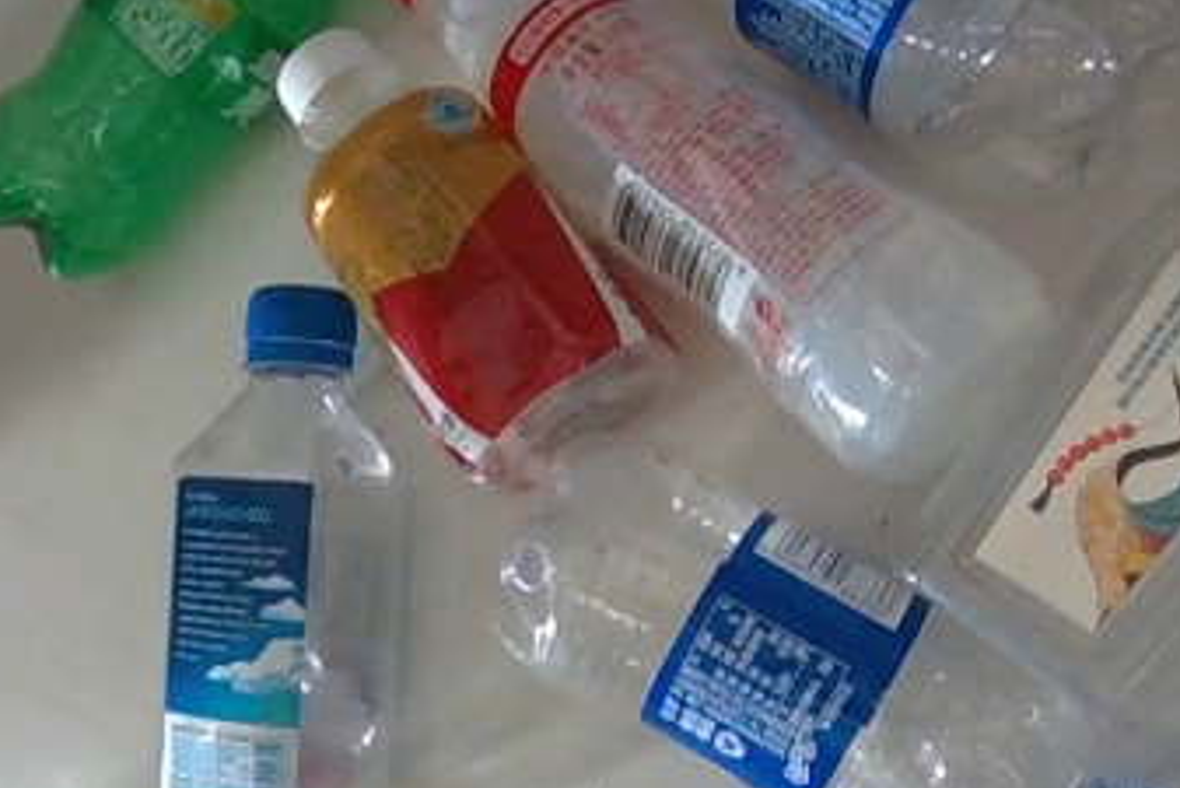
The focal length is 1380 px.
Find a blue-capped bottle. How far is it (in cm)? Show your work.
Location: (288, 492)
Opposite edges: (169, 591), (396, 604)
Size in the image = √((396 - 169)² + (604 - 591)²) = 227 px
Actual size ≈ 6.0 cm
Depth = focal length · actual size / size in the image = 1380 · 6.0 / 227 = 36.5 cm
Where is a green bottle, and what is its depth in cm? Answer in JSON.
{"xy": [85, 159], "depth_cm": 39.4}
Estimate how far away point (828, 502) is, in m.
0.34
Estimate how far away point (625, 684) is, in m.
0.30
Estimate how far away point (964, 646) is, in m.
0.28
